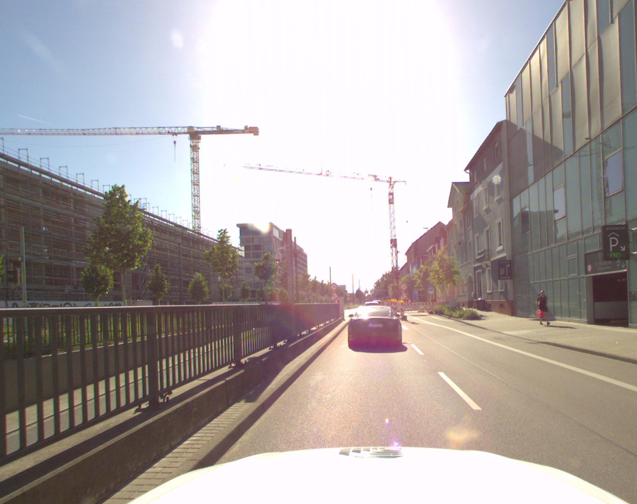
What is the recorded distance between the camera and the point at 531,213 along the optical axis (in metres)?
25.4

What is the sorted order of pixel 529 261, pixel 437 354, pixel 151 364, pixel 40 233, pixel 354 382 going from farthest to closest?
pixel 40 233
pixel 529 261
pixel 437 354
pixel 354 382
pixel 151 364

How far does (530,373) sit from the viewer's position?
24.6 ft

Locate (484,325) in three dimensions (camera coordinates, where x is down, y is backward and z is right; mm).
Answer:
(4355, -21720, 10057)

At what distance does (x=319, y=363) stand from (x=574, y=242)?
17.7m

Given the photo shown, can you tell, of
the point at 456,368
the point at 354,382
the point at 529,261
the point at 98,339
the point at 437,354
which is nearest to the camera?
the point at 98,339

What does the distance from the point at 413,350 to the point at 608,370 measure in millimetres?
5357

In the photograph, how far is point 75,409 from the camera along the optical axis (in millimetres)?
2904

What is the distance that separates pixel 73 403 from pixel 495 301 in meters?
34.5

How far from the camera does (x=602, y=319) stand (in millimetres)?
18132

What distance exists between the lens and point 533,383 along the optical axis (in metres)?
6.53

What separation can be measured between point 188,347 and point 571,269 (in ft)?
72.1

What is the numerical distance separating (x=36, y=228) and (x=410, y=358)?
6288cm

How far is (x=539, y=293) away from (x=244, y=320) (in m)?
19.1

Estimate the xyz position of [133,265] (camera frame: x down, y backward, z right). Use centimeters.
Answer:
(56, -1507, -669)

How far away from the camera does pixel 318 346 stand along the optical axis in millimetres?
11992

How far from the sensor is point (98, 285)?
3644 cm

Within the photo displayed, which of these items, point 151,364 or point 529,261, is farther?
point 529,261

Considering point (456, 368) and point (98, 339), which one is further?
point (456, 368)

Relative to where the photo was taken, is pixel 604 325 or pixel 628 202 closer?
pixel 628 202

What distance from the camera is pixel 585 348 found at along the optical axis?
1058 centimetres

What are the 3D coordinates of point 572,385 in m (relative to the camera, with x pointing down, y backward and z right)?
(2.38, -6.28, 4.68)

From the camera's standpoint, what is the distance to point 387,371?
8.20 meters
